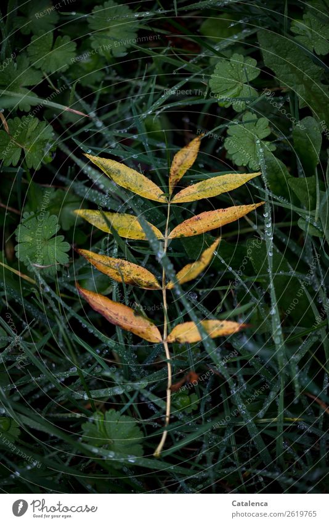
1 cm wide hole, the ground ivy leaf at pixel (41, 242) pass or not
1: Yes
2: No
2
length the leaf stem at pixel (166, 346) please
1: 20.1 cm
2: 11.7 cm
2
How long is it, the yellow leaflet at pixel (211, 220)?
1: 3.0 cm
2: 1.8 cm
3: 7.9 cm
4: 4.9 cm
4
